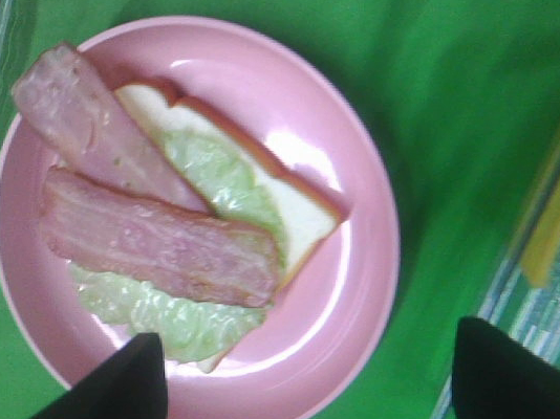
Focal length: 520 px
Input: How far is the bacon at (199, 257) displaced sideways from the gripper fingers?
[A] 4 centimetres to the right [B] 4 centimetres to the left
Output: B
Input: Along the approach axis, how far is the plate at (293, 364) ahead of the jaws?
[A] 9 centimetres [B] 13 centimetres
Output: B
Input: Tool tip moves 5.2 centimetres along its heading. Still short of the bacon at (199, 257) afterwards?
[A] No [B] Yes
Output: B
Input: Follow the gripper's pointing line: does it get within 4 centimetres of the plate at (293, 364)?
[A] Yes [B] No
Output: B
